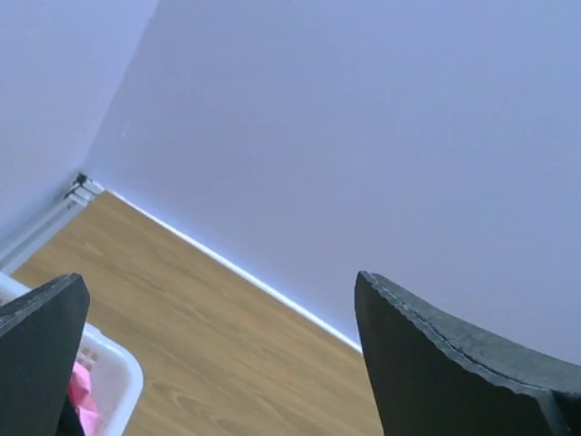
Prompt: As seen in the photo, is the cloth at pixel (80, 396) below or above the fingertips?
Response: Below.

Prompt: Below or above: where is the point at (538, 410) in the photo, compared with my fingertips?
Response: Below.

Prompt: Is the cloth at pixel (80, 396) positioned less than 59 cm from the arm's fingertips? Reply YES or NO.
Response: YES.

